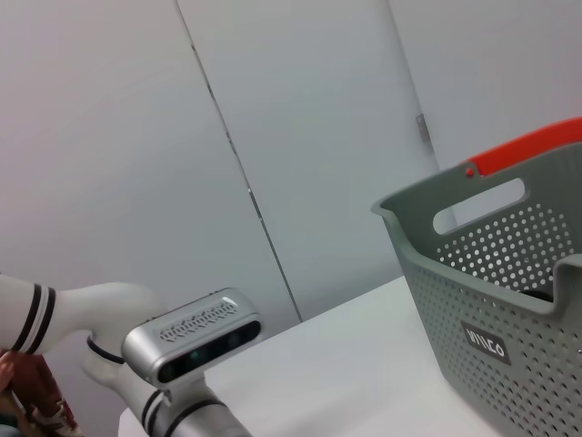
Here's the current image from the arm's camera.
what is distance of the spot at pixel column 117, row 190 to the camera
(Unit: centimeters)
85.5
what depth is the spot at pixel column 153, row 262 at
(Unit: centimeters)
88.8
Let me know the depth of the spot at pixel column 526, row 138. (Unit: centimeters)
59.7
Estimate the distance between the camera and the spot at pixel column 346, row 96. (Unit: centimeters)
87.7
